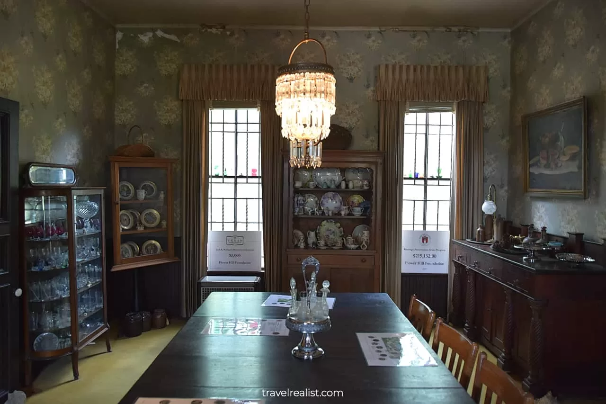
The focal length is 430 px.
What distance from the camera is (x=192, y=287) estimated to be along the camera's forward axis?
495cm

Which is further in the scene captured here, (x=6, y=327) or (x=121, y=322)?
(x=121, y=322)

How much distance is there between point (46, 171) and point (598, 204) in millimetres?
4436

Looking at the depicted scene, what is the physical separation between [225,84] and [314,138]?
2749 millimetres

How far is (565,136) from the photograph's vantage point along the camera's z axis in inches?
148

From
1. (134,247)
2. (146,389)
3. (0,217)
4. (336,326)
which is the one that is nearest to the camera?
(146,389)

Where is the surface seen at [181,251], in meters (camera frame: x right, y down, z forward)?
(-1.38, 0.57, 4.95)

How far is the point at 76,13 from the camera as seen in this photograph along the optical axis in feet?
13.6

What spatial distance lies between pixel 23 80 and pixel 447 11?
3.92 m

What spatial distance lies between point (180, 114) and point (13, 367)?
292 cm

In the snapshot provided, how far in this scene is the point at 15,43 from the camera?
329 centimetres

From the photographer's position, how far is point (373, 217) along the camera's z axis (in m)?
4.66

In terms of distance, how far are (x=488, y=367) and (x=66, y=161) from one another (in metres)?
3.85

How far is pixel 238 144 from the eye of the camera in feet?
16.7

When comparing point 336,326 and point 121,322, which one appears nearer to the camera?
point 336,326

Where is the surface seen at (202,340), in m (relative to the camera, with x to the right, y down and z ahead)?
(-0.52, 0.72, 2.25)

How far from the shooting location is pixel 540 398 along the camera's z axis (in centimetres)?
312

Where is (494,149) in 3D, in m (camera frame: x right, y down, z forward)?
(2.17, -0.59, 4.92)

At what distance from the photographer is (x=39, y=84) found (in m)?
3.58

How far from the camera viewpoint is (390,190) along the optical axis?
4891mm

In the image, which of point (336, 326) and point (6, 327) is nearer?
point (336, 326)

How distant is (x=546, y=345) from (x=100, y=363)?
3588mm

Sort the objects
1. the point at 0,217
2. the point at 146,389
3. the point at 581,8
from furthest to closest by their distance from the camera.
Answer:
the point at 581,8, the point at 0,217, the point at 146,389
